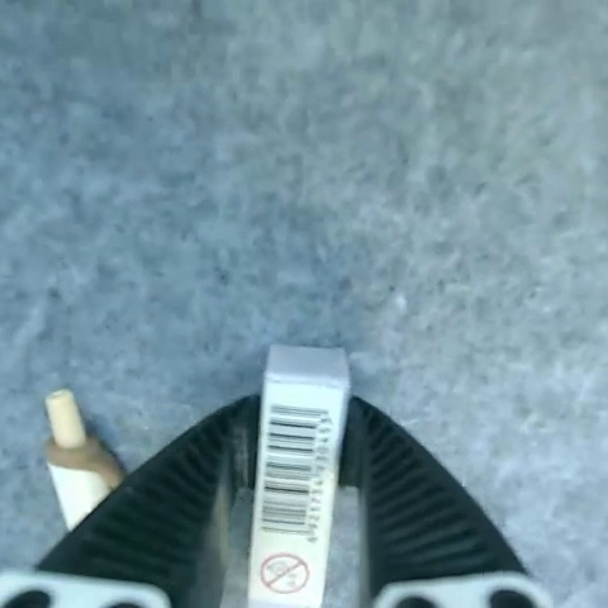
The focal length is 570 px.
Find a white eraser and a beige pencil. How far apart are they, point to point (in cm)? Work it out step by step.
White eraser: pixel (303, 457), depth: about 10.9 cm
Beige pencil: pixel (74, 468), depth: about 12.0 cm
Difference in the image plane: about 4.8 cm
Depth difference = 12.0 - 10.9 = 1.1 cm
Total distance = sqrt(difference in the image plane^2 + depth difference^2) = sqrt(4.8^2 + 1.1^2) = 4.9 cm
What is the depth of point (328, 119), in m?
0.10
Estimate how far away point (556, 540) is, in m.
0.13
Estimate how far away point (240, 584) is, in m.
0.13
